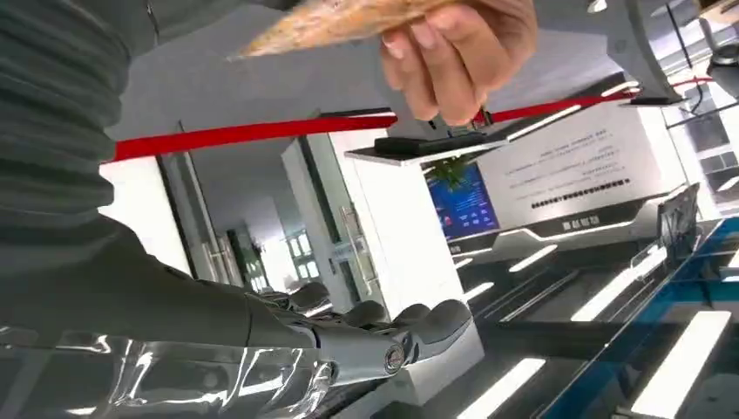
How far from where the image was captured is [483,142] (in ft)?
4.119

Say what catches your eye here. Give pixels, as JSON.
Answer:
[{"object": "card", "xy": [349, 19]}]
